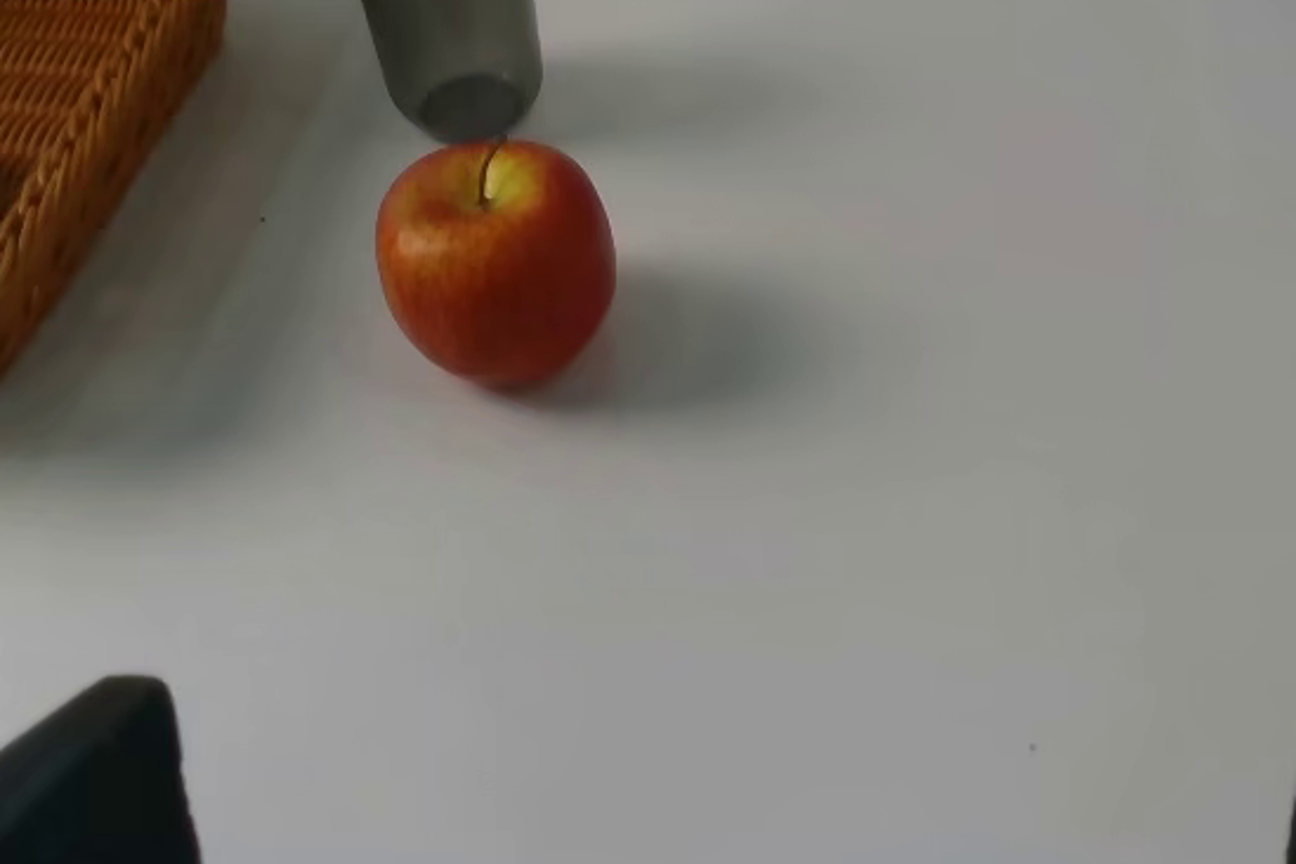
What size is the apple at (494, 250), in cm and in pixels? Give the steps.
Physical size ≈ 8.2 cm
Edge pixels: (468, 145), (527, 383)
Apparent size = sqrt((527 - 468)^2 + (383 - 145)^2) = 245 px
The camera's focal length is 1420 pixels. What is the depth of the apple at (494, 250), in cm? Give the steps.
Distance from the camera = focal length * physical size / apparent size = 1420 * 8.2 / 245 = 47.5 cm
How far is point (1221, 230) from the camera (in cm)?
52.1
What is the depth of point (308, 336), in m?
0.509
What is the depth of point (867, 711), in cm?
40.0
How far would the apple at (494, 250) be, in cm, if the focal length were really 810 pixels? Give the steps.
Distance from the camera = focal length * physical size / apparent size = 810 * 8.2 / 245 = 27.1 cm
